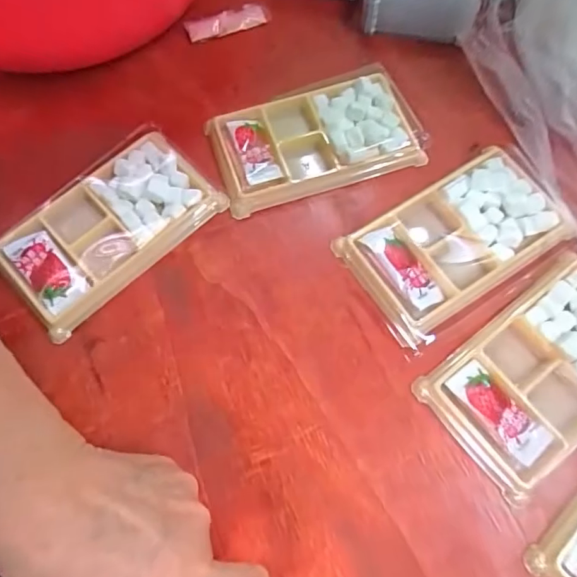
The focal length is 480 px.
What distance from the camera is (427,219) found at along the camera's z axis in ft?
0.985

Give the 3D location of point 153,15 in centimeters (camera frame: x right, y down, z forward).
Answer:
(-8.5, -17.1, 29.6)

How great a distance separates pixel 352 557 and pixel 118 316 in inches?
7.39

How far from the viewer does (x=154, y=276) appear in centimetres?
30.1

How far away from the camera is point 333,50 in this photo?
1.147 ft

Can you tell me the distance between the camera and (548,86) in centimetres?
30.7

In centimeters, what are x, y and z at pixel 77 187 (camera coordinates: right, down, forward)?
(-13.6, -6.5, 30.6)

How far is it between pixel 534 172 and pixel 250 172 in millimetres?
175

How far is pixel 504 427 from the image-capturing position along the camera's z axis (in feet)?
0.852

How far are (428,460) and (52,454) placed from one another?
0.188m

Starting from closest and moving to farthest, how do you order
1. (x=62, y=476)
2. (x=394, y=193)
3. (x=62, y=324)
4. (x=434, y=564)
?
(x=62, y=476) < (x=434, y=564) < (x=62, y=324) < (x=394, y=193)

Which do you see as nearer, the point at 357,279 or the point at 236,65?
the point at 357,279

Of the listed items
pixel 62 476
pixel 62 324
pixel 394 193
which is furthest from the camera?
pixel 394 193

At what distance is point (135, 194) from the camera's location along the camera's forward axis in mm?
305

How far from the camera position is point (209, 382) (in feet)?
0.917

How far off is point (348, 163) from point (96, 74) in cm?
19.9

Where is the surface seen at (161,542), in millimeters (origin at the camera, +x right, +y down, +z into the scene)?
(-51, 102, 195)

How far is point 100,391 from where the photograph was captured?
0.278 metres

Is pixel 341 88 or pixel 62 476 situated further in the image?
pixel 341 88

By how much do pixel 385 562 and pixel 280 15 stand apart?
1.204 ft

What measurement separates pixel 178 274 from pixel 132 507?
5.62 inches

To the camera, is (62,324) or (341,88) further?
(341,88)

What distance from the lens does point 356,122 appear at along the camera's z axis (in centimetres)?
32.1
